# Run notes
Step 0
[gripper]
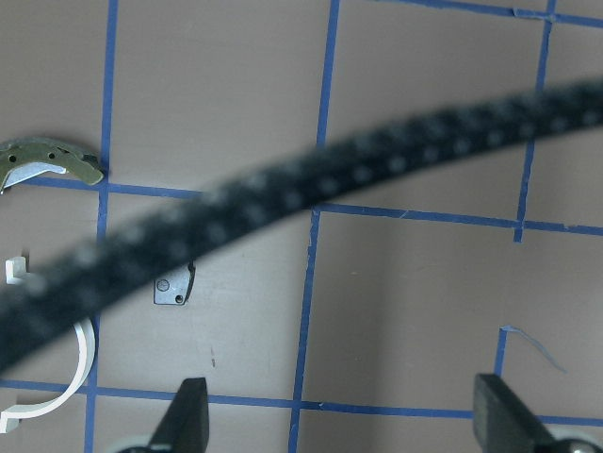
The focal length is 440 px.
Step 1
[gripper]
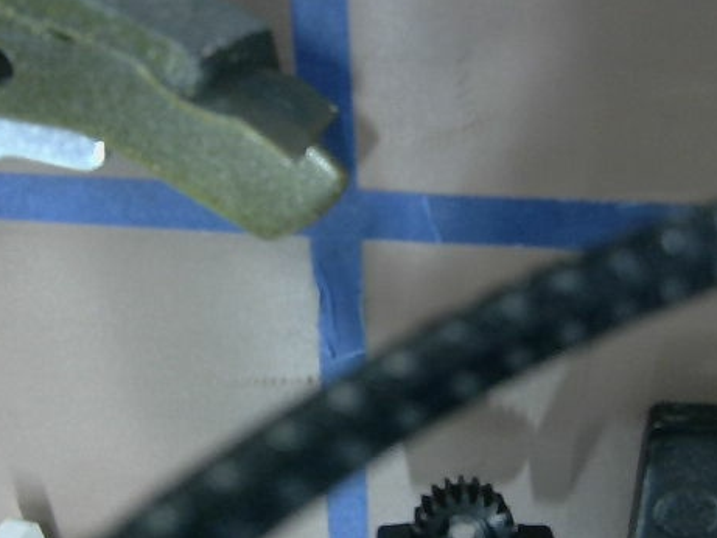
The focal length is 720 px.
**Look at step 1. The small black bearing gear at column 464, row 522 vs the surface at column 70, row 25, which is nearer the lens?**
The surface at column 70, row 25

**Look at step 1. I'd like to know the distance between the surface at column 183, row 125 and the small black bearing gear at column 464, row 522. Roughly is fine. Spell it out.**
Ten centimetres

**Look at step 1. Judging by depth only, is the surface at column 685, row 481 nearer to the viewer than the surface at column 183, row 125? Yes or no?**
No

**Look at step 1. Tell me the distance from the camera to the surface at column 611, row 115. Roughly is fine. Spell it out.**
Twelve centimetres

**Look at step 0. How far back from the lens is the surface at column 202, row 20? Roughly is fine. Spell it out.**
Forty-eight centimetres

